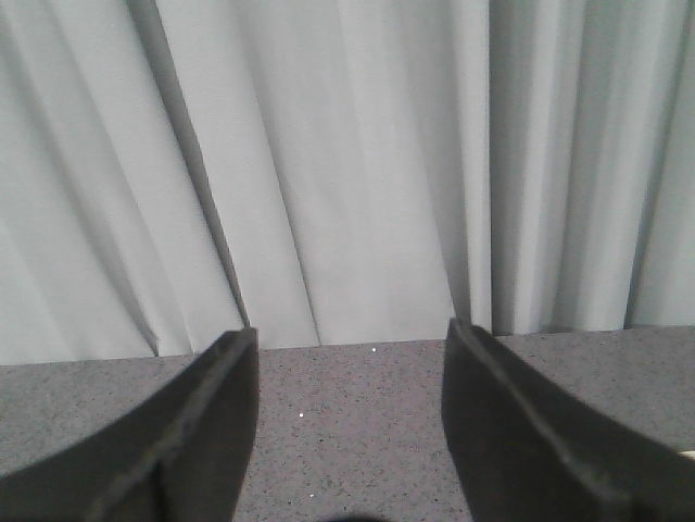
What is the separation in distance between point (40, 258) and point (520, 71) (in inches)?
24.05

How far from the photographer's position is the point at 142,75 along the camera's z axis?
557 mm

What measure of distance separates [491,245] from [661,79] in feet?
0.847

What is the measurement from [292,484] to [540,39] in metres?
0.518

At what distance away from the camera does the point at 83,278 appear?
682 mm

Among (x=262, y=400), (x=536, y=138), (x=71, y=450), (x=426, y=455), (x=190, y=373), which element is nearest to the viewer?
(x=71, y=450)

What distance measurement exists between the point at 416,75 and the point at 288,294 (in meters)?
0.307

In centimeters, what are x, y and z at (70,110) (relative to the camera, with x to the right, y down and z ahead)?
(-30.9, -14.0, 59.6)

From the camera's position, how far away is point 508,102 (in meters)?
0.599

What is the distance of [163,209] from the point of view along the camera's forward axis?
2.041 feet

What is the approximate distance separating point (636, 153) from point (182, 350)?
615mm

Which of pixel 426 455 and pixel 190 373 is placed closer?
pixel 190 373

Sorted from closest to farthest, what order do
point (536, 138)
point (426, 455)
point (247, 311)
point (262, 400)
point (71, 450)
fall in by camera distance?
point (71, 450) < point (426, 455) < point (536, 138) < point (262, 400) < point (247, 311)

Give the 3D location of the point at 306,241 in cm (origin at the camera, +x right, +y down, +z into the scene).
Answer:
(-5.2, 0.6, 66.8)

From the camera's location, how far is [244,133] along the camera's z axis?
57.5 centimetres

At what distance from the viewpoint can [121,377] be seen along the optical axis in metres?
0.707

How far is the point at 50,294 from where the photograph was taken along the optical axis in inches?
27.35

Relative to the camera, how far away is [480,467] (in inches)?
3.86

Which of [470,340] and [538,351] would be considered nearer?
[470,340]

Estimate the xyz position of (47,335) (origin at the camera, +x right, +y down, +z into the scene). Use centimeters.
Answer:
(-40.8, 13.4, 72.9)

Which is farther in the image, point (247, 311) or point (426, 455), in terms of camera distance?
point (247, 311)

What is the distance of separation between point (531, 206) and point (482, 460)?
22.72 inches

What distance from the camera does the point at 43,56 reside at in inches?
22.34
